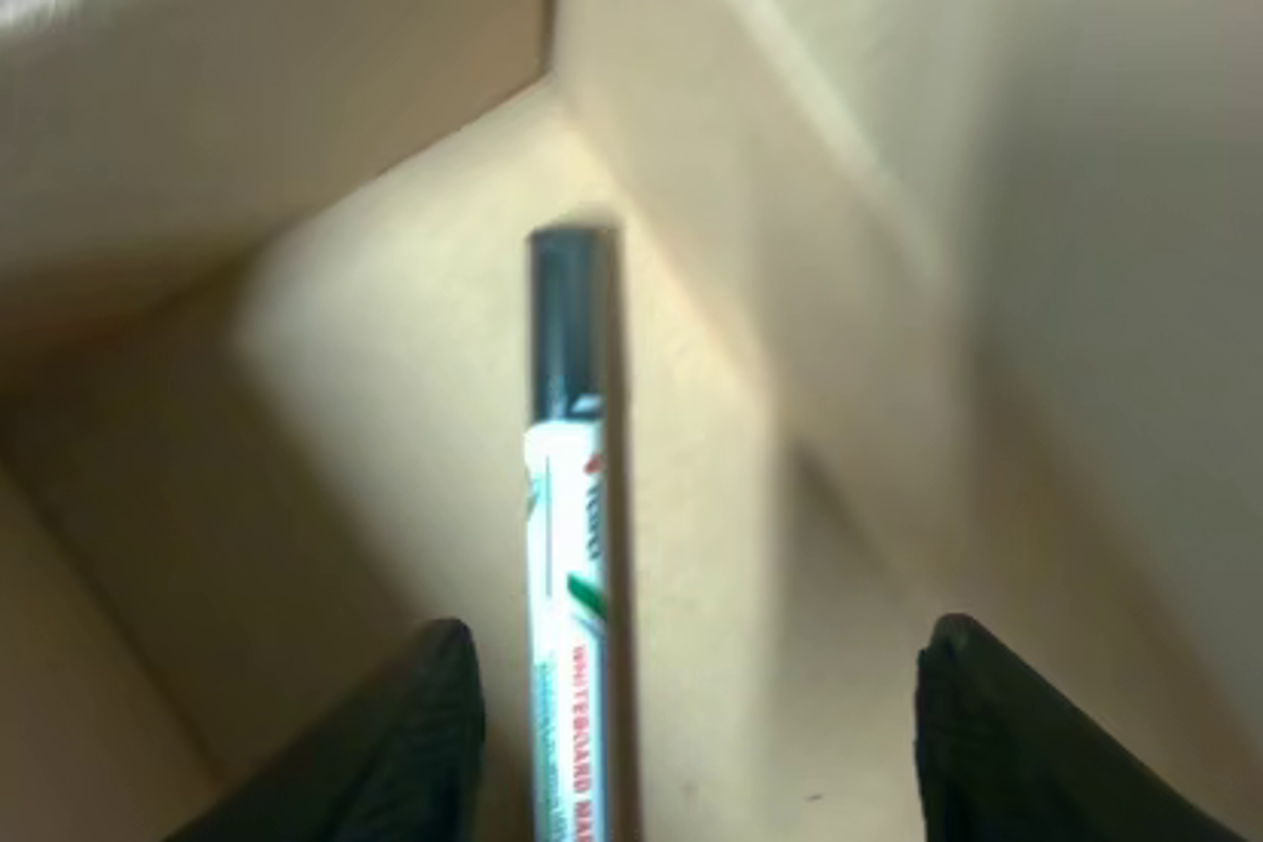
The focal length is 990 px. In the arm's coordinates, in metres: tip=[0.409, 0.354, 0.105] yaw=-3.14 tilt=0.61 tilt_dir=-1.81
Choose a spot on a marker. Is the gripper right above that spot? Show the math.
Marker: pixel (572, 257)
Where the gripper would land: (611, 598)
Error right in the image ≈ -0.009 m
Error up in the image ≈ 0.067 m
Image right, in the arm's axes = (cos(yaw), sin(yaw)) = (cos(-3.14), sin(-3.14)) = (-1.000, -0.002)
Image up, in the arm's axes = (-sin(yaw), cos(yaw)) = (0.002, -1.000)
Move = error right · image right + error up · image up = -0.009 · (-1.000, -0.002) + 0.067 · (0.002, -1.000) = (0.009, -0.067) m
Goal = tip + move = (0.409, 0.354) + (0.009, -0.067) = (0.418, 0.287) m
Distance to move = √(0.009² + (-0.067)²) = 0.068 m
Lined up (within 0.02 m)? 0.068 ≥ 0.02, so no
